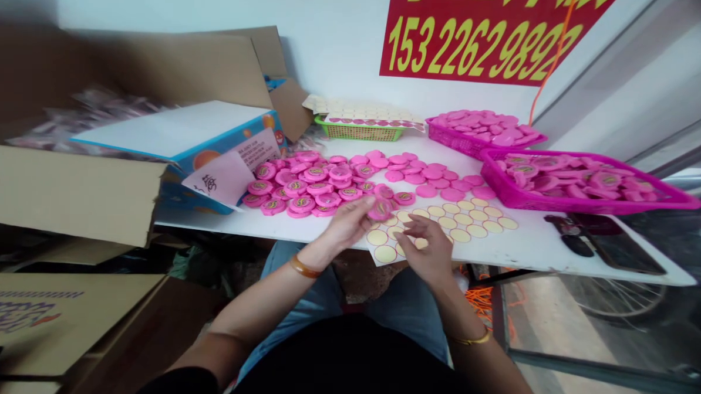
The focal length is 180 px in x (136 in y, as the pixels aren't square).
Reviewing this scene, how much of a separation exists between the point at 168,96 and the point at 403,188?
2.177ft

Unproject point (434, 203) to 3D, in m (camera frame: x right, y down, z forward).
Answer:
(0.202, 0.021, 0.438)

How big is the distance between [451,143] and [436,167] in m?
0.207

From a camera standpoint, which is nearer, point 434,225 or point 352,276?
point 434,225

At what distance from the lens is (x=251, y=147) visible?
1.331ft

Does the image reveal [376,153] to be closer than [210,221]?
No

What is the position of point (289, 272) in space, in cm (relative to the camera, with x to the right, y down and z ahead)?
(-6.9, 11.5, 21.2)

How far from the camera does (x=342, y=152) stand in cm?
62.1

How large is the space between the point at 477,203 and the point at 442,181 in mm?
109

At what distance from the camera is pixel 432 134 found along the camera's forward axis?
2.233ft

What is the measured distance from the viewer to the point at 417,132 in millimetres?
745

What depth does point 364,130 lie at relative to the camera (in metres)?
0.629

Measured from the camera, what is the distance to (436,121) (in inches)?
24.88

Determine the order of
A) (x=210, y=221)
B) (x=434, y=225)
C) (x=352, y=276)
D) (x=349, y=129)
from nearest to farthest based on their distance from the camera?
1. (x=434, y=225)
2. (x=210, y=221)
3. (x=349, y=129)
4. (x=352, y=276)

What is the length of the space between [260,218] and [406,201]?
0.321 metres

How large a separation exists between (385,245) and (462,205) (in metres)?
0.242

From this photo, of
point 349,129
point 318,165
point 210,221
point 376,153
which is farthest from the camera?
point 349,129

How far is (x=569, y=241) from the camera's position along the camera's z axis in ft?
1.150

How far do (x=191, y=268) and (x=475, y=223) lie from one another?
1.135m

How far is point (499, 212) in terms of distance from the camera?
41.7cm

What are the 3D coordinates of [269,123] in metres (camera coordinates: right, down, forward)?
(-0.191, -0.231, 0.444)

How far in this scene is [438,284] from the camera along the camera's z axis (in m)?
0.280

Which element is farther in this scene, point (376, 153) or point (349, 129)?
point (349, 129)
